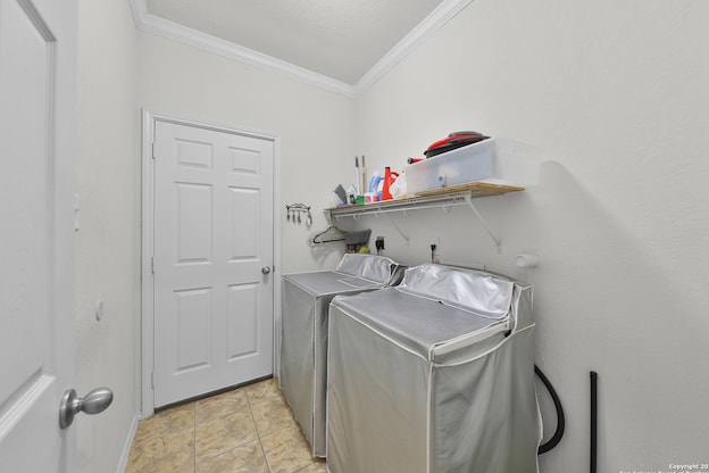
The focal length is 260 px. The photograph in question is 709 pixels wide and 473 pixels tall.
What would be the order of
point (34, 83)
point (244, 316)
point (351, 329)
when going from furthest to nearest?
point (244, 316) → point (351, 329) → point (34, 83)

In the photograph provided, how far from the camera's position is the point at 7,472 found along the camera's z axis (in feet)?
1.18

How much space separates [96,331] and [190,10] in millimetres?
2078

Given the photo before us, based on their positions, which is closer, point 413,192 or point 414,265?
point 413,192

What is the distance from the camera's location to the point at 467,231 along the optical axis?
1.64 metres

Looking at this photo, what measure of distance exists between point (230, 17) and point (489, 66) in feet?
5.86

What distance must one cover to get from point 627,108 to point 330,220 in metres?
2.12

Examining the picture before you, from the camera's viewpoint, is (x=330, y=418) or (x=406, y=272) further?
(x=406, y=272)

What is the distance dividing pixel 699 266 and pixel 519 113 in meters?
0.93

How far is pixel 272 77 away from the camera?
234 cm

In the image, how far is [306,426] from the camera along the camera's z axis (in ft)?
5.36

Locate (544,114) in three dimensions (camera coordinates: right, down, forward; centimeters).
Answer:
(92, -59, 128)

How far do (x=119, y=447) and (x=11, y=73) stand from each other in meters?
1.86

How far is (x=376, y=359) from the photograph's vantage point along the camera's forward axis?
1077mm

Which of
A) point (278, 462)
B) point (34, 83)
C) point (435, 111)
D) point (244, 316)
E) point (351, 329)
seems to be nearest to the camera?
point (34, 83)

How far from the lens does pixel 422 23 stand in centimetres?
188

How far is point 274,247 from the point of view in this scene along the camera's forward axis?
2.34 meters

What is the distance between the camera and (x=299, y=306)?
1.78 m

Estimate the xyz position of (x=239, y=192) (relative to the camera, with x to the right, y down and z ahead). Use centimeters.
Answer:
(-96, -36, 219)

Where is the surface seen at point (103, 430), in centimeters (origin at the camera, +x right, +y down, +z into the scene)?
(-112, 86, 118)

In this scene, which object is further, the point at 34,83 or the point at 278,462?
the point at 278,462

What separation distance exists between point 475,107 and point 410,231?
0.92 meters

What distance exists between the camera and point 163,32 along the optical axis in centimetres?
192
